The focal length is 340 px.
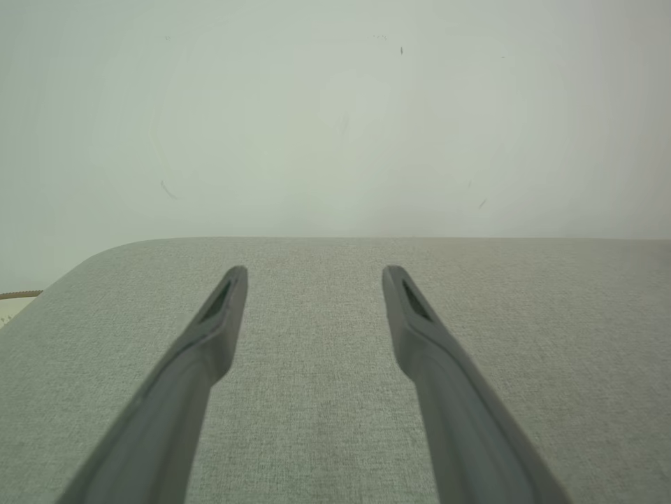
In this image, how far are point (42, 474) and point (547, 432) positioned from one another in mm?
284

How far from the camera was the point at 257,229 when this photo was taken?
0.585 metres

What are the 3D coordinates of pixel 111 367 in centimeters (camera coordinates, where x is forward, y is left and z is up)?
(23.2, 16.1, -8.4)

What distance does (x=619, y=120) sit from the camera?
1.814ft

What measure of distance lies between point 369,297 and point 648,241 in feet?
1.411

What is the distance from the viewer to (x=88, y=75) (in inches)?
18.24

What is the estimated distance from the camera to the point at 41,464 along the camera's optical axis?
174 millimetres

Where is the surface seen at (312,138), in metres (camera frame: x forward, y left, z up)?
(0.525, 0.038, 0.178)

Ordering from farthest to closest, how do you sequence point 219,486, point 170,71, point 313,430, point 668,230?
1. point 668,230
2. point 170,71
3. point 313,430
4. point 219,486

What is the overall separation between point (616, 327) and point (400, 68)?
41.2 cm

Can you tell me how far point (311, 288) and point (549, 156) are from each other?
48.9 cm

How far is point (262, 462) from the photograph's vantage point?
182mm

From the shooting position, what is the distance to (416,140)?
21.32 inches

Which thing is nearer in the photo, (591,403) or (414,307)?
(414,307)

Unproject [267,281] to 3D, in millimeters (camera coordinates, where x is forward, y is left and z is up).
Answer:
(327, 67, -29)

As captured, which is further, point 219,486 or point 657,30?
point 657,30

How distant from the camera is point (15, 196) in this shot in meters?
0.525

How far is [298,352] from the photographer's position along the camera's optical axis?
247 mm

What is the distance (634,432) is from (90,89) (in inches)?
27.66

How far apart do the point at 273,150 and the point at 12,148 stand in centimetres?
43.1

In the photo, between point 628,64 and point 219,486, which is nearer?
point 219,486

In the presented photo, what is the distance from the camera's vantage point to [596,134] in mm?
560

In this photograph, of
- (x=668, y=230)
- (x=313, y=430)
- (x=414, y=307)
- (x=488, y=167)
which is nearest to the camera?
(x=414, y=307)
